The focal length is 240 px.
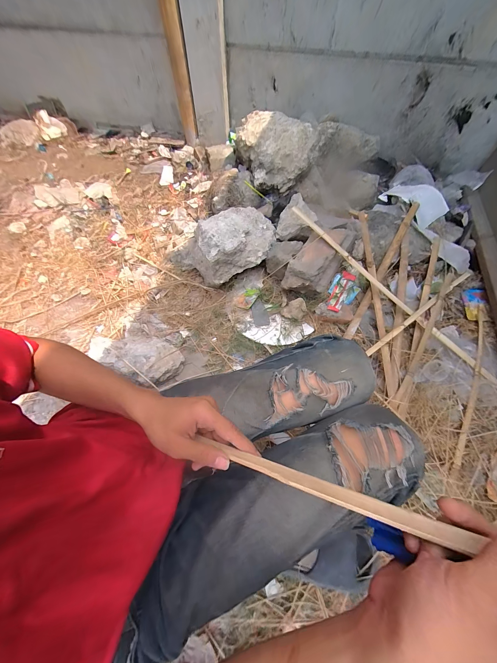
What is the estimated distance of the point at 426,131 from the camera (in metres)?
1.120

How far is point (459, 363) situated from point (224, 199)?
3.635ft

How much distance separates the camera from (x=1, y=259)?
1003 mm

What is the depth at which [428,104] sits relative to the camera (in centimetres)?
105.2

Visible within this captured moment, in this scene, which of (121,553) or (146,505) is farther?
(146,505)

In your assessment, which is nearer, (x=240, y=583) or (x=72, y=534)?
(x=72, y=534)

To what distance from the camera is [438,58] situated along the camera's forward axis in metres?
0.939

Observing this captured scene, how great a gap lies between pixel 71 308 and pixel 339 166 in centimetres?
144.4

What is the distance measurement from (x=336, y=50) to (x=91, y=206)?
1.269 meters

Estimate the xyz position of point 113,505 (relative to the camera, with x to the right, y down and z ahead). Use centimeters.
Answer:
(-16.6, 21.3, 29.4)

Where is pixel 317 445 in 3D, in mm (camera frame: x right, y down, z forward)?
(97, 159, 332)

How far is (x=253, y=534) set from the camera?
303 millimetres

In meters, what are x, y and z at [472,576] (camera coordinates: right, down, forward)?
(0.142, 0.154, 0.151)

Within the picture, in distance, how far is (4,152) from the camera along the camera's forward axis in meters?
1.310

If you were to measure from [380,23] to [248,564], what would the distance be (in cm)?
168.9

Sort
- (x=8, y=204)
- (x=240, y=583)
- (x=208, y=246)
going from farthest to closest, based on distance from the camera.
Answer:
(x=8, y=204), (x=208, y=246), (x=240, y=583)

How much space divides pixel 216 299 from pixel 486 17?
53.26 inches

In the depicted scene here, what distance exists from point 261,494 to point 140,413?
0.192 meters

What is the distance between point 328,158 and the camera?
1.244 meters

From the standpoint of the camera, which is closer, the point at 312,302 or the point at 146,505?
the point at 146,505

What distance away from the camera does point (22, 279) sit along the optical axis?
3.204 feet

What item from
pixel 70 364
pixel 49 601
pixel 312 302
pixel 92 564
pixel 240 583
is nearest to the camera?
pixel 49 601

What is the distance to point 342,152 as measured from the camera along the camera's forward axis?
1.222 meters
